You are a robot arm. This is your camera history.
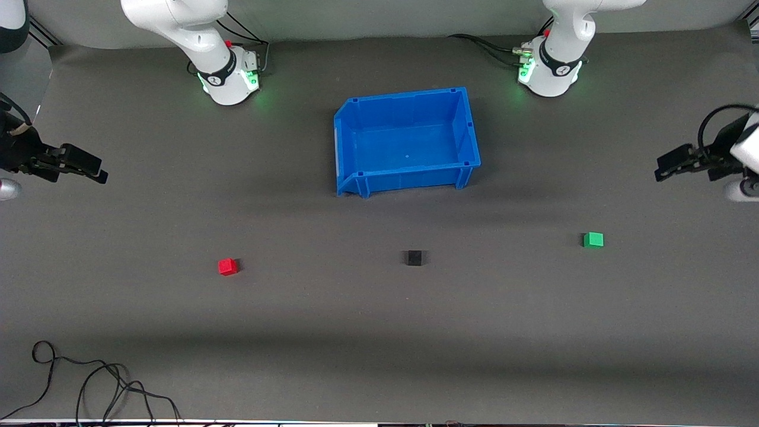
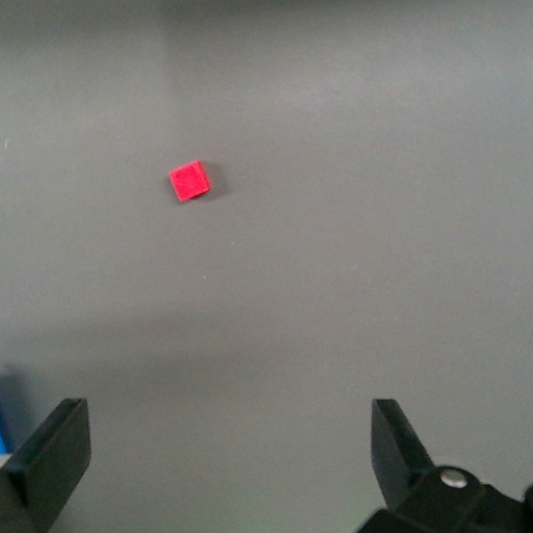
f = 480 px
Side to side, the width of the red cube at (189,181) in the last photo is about 4.6 centimetres.
